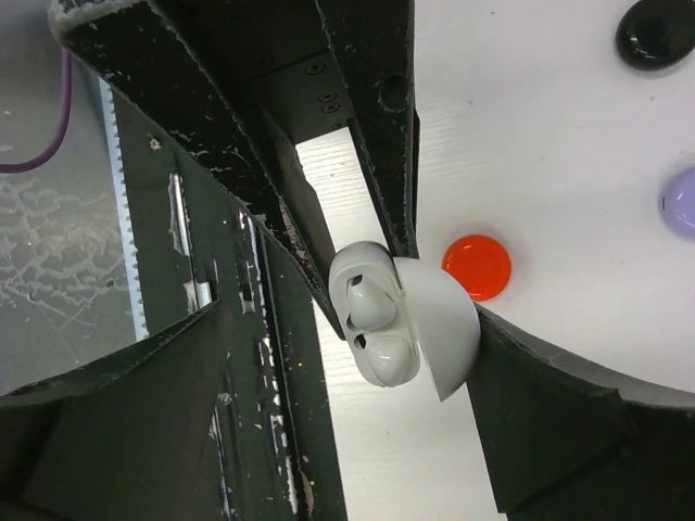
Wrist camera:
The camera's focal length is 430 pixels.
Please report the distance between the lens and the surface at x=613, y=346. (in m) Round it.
0.30 metres.
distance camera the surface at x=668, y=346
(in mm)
292 millimetres.
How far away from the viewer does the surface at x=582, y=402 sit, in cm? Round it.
7 centimetres.
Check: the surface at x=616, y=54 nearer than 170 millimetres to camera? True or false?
False.
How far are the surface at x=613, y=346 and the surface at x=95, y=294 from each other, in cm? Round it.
43 centimetres.
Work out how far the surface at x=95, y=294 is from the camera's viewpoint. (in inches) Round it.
15 inches.
